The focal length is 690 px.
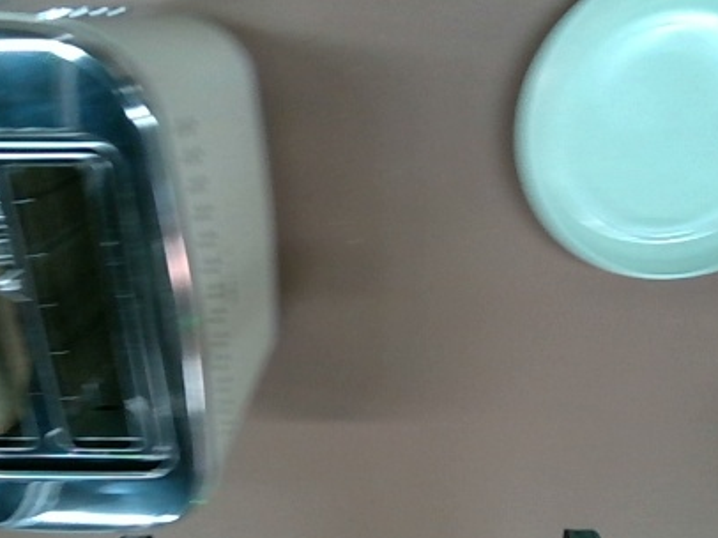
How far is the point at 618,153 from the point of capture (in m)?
0.434

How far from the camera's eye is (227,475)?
56.1cm

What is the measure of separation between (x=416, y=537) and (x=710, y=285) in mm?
311

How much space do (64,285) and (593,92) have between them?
31.9 cm

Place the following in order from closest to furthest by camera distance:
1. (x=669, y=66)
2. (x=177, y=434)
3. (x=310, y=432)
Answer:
(x=177, y=434) < (x=669, y=66) < (x=310, y=432)

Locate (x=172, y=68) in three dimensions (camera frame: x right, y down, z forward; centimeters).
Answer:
(-8.3, -8.9, 31.4)

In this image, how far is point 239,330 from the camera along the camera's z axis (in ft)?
1.238

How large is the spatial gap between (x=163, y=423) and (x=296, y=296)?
0.181 m

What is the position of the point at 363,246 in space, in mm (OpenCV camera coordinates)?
(4, -15, 480)

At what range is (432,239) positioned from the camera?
474mm

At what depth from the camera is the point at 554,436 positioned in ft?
1.719

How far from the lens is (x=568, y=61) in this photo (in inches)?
16.09

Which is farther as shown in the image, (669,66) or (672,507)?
(672,507)

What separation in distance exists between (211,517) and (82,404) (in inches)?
10.81

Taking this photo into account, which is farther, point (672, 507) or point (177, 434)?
point (672, 507)

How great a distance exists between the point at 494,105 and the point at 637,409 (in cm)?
25.8

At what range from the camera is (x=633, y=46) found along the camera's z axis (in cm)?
40.9

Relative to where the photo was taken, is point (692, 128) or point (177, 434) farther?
point (692, 128)

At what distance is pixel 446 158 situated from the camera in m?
0.453

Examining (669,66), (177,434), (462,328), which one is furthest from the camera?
(462,328)

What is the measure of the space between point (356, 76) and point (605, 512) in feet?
1.305

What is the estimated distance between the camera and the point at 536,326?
0.491 metres

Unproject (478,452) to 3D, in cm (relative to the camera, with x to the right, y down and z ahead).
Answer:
(9.5, 14.5, 53.5)
